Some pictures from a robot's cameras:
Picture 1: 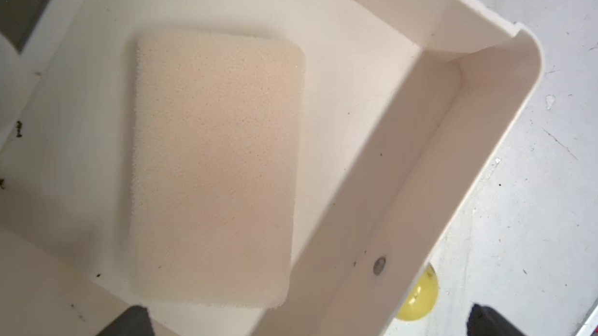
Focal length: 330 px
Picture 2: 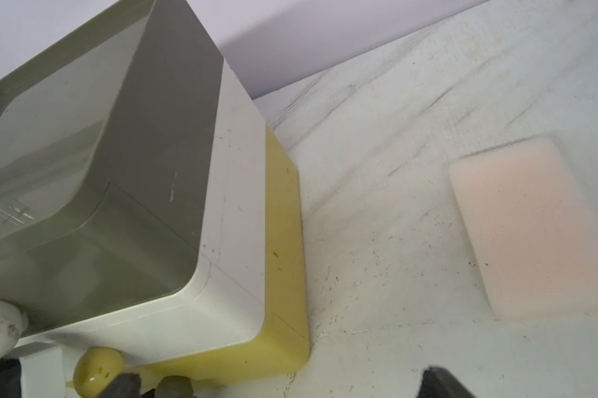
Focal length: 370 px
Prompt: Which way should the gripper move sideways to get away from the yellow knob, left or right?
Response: Right.

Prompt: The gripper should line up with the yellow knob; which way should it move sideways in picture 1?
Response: Right.

